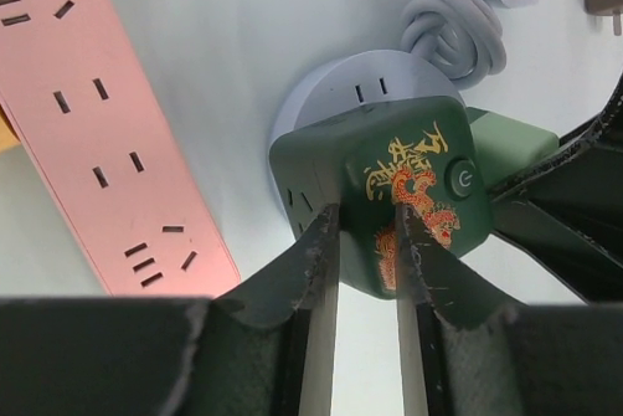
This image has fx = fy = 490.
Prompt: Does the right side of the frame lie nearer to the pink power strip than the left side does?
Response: no

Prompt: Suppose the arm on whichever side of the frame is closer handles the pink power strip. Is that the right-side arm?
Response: no

